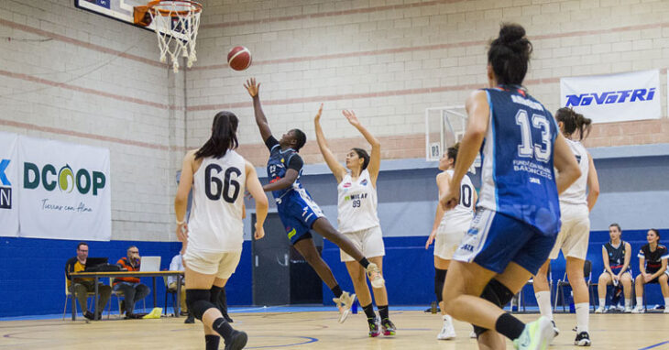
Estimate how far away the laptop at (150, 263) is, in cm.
1449.2
